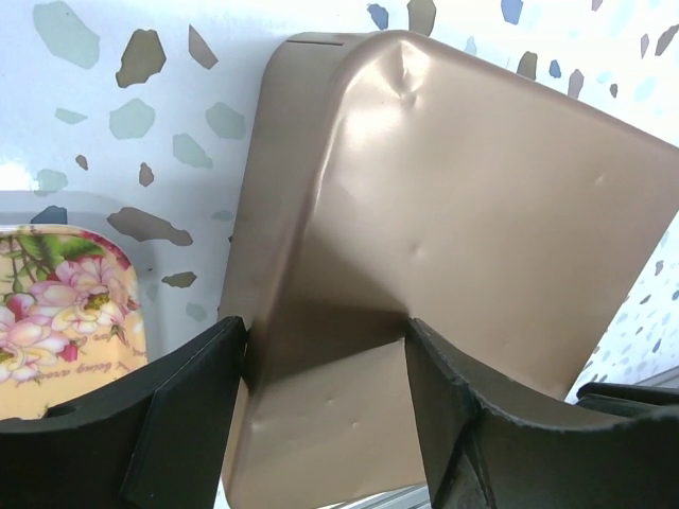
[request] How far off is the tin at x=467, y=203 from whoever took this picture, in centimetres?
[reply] 13.3cm
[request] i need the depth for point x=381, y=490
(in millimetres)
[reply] 185mm
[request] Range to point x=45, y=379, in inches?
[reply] 6.4in
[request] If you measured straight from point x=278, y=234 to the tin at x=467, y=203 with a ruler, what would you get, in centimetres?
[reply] 6.1cm
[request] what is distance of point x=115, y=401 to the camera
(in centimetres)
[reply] 7.6cm
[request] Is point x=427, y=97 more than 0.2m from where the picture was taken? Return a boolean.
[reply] false
